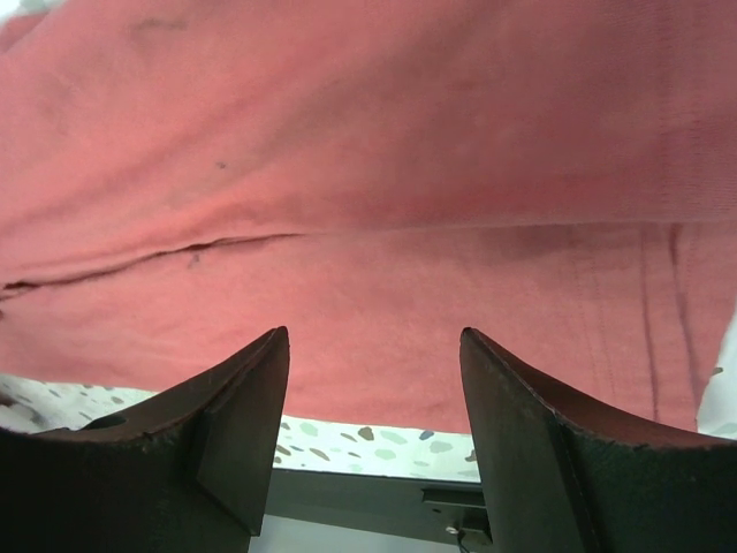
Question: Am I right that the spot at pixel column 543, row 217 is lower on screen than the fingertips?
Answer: No.

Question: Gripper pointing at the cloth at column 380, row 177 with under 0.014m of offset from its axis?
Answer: No.

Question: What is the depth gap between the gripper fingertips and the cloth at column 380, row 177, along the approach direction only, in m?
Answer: 0.05m.

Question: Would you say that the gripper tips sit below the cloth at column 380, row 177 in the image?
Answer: Yes.

